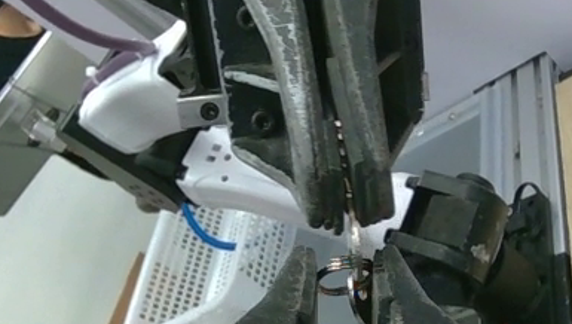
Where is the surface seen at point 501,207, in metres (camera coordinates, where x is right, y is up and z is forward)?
(0.160, -0.034, 0.464)

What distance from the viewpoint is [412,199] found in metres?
0.476

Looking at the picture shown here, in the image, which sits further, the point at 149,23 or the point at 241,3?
the point at 149,23

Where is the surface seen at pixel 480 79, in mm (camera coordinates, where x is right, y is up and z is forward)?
(230, 97, 747)

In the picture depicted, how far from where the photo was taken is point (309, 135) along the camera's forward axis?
13.1 cm

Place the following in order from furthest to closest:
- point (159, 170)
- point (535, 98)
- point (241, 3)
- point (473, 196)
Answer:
point (535, 98) → point (159, 170) → point (473, 196) → point (241, 3)

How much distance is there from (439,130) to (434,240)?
35.1 centimetres

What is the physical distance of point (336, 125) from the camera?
0.135 m

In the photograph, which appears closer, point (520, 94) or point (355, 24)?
point (355, 24)

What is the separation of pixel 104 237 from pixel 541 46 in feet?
8.223

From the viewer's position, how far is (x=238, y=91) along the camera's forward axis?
0.190 m

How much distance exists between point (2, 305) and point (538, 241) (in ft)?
8.079

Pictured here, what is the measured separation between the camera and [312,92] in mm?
136

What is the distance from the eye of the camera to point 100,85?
1.602 ft

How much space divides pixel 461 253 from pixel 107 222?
265.9cm

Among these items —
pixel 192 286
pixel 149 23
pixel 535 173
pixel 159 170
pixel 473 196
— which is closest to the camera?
pixel 473 196

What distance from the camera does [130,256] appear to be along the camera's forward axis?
2.945 metres

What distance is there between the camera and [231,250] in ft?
3.013

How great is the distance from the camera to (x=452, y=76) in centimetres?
75.2

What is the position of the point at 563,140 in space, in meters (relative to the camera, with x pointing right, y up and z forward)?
(0.271, 0.021, 0.606)

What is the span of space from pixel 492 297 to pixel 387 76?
0.350m

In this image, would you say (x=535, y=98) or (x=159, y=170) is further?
(x=535, y=98)

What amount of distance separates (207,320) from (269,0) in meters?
0.679
